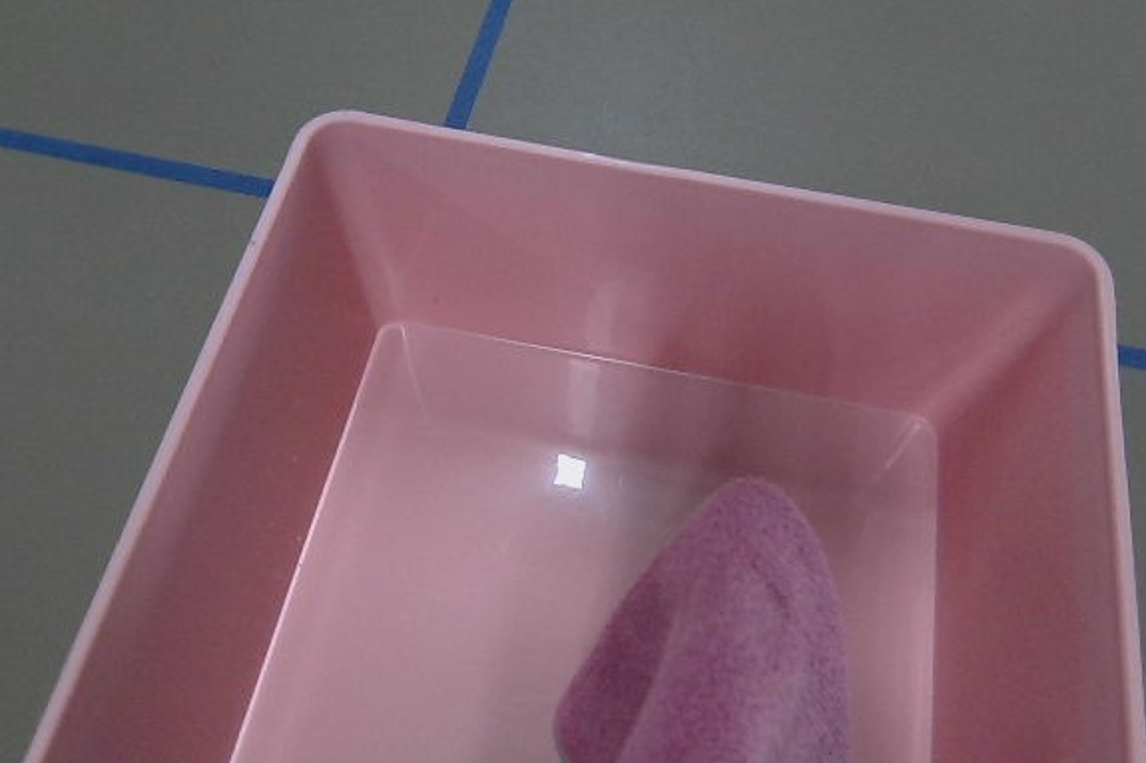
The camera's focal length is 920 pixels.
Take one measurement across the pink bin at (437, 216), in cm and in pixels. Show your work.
True span: about 24.9 cm
Edge pixels: (132, 514), (1127, 514)
Apparent span = 1127 - 132 = 995 px
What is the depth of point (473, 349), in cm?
35.8
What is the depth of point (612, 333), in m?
0.347
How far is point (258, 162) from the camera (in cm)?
39.9
